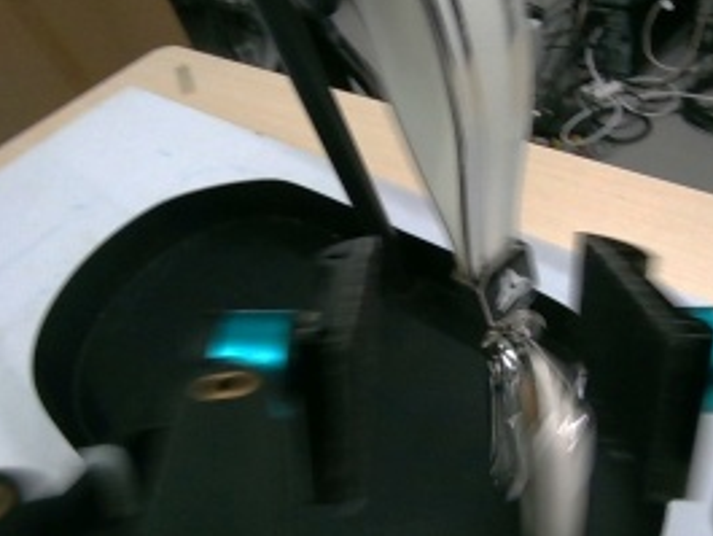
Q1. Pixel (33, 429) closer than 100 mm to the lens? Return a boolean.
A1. false

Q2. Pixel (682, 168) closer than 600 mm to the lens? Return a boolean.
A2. false

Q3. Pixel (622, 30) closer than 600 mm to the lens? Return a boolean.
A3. false

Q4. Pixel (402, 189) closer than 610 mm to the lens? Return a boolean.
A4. true

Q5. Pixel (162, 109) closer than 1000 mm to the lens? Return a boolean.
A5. true

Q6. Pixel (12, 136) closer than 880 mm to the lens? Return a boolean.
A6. false

